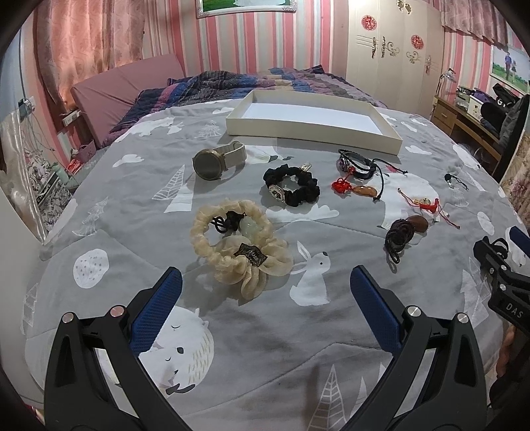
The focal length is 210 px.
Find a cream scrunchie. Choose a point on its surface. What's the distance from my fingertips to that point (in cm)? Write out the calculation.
Where the fingertips would meet: at (264, 265), depth ≈ 13.1 cm
Cream scrunchie: at (232, 268), depth ≈ 15.3 cm
Forward = object depth − fingertip depth = 15.3 − 13.1 = 2.2 cm
Right of the fingertips ≈ -2.5 cm
Down from the fingertips ≈ 0.9 cm
Straight-line distance = √(forward² + right² + down²) = √(2.2² + (-2.5)² + 0.9²) = 3.4 cm
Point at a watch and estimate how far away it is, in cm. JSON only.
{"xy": [210, 162], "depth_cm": 25.0}
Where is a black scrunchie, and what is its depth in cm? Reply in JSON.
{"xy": [308, 192], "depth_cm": 22.6}
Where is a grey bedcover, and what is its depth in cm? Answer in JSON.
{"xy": [275, 358], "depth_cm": 12.1}
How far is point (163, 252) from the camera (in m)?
0.186
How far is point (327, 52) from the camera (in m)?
2.172
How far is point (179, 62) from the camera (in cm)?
219.6
